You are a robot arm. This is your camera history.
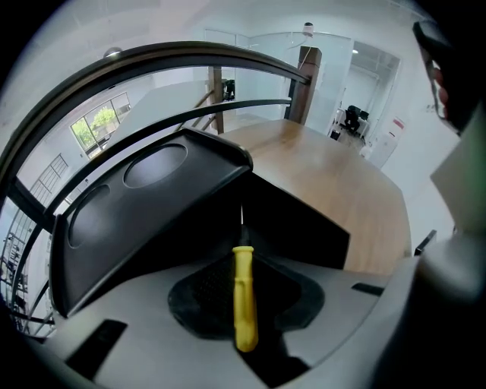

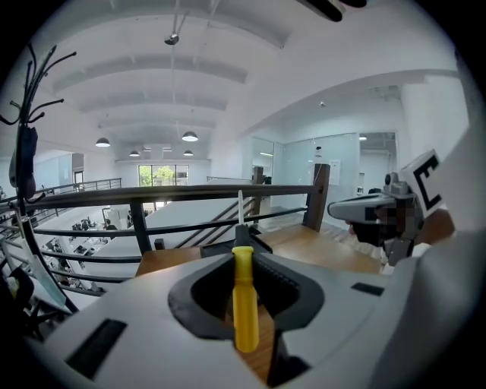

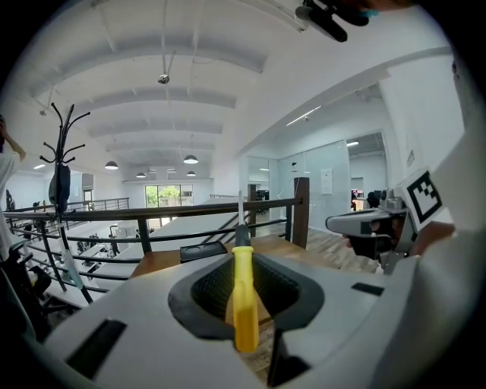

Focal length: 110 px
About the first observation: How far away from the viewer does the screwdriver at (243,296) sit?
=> Roughly 0.084 metres
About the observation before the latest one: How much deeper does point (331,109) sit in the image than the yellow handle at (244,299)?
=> Roughly 1.889 metres
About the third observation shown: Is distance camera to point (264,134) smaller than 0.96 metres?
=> No
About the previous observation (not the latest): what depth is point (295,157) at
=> Roughly 3.496 metres
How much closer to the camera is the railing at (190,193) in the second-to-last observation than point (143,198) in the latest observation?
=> 4.140 metres
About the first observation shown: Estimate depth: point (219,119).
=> Roughly 1.736 metres
